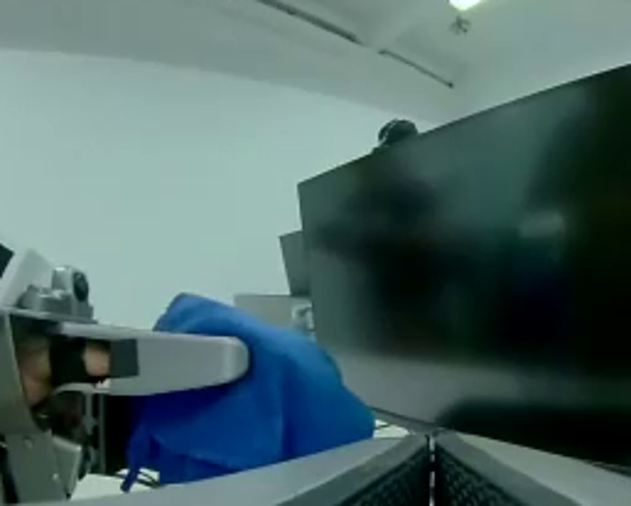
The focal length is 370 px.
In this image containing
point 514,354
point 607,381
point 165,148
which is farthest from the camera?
point 165,148

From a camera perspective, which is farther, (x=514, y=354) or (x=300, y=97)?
(x=300, y=97)

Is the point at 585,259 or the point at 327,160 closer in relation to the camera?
the point at 585,259

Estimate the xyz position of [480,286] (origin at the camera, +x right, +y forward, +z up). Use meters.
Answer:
(0.160, 0.339, -0.034)

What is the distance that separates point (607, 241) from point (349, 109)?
3.054m

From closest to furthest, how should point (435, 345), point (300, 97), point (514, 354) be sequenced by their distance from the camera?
1. point (514, 354)
2. point (435, 345)
3. point (300, 97)

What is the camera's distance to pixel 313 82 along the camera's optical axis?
9.485 ft

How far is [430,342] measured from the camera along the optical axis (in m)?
0.400

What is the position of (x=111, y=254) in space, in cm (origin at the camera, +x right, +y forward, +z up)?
(-112.6, 205.7, -0.9)

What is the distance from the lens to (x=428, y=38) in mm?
3253

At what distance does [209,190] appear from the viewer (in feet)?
7.751

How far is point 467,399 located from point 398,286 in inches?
6.03

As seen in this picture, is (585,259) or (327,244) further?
(327,244)

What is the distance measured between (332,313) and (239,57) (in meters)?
2.604

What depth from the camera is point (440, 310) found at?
1.261ft

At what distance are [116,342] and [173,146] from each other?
2335 mm

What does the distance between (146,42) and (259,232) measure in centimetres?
145.1

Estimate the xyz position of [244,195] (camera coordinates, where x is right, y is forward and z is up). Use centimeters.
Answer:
(-46.6, 247.1, 36.9)

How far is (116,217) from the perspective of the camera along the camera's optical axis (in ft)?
6.858

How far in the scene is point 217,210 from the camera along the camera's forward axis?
7.786 ft

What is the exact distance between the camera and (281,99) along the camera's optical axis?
271.4 centimetres

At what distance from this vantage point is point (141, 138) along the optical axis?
219.9 cm

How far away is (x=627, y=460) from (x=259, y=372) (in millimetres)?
312
